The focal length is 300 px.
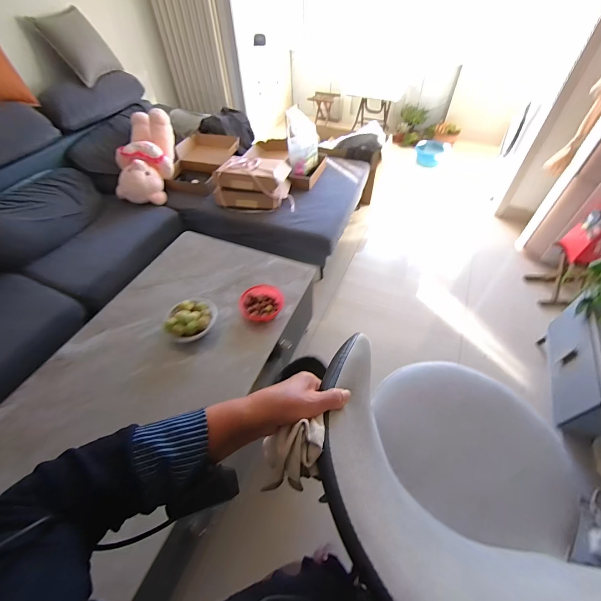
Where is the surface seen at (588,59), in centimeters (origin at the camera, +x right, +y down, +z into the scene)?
(157.3, -131.4, 164.5)

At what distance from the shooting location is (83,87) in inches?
70.99

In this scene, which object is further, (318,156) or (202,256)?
(318,156)

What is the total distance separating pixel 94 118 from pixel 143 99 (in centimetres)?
40.7

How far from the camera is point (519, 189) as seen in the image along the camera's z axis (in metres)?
2.177

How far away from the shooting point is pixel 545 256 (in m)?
1.947

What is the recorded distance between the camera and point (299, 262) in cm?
141.8

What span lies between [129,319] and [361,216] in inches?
72.82

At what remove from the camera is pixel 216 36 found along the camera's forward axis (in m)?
2.208

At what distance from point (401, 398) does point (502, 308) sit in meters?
1.908

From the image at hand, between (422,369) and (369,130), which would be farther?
(369,130)

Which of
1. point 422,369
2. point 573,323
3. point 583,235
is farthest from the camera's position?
point 583,235

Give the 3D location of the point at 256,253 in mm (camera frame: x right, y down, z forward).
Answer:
(-219, -230, 1486)

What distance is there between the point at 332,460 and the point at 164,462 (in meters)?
0.170

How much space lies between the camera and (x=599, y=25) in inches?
61.93

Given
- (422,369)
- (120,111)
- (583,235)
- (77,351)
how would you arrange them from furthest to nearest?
(120,111) > (583,235) > (77,351) > (422,369)

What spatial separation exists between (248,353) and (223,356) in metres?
0.093

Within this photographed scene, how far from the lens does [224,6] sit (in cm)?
209.5

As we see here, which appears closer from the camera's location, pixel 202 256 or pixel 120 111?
pixel 202 256

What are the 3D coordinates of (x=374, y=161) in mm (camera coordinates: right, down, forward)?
(541, -1014, 2207)

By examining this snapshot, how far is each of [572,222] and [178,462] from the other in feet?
7.788

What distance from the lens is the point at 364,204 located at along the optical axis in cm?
243.1

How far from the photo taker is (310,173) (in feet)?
6.718
